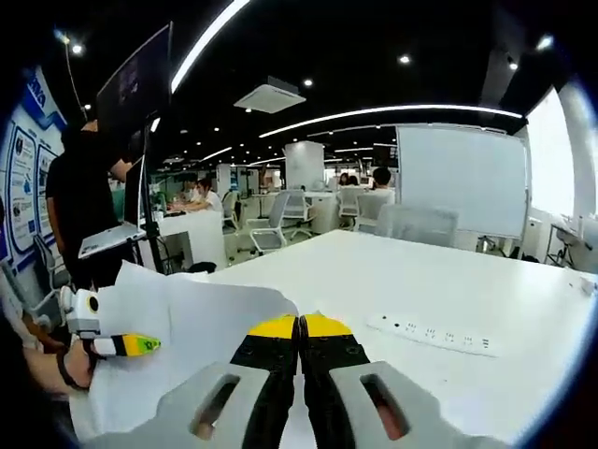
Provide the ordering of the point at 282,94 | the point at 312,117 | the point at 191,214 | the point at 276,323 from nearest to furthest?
the point at 276,323 < the point at 191,214 < the point at 282,94 < the point at 312,117

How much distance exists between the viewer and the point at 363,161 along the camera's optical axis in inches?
177.85

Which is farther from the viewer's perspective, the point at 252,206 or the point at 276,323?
the point at 252,206

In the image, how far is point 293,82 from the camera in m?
2.684

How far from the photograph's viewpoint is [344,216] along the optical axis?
11.674 ft

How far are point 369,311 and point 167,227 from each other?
188.7 cm

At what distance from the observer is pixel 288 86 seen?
258.3cm

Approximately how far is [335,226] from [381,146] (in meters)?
1.654

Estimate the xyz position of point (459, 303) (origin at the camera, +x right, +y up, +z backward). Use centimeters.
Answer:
(38.0, -18.2, -32.7)

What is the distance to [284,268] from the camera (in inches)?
23.74

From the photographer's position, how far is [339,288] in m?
0.475

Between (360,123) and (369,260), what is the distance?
482.9 cm

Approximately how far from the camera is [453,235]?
707 mm

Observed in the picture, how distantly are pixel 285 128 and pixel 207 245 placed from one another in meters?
3.648

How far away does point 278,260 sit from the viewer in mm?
669

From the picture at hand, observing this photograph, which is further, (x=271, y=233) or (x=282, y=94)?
(x=282, y=94)

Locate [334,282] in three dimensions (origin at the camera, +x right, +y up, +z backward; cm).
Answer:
(9.2, -14.8, -50.3)
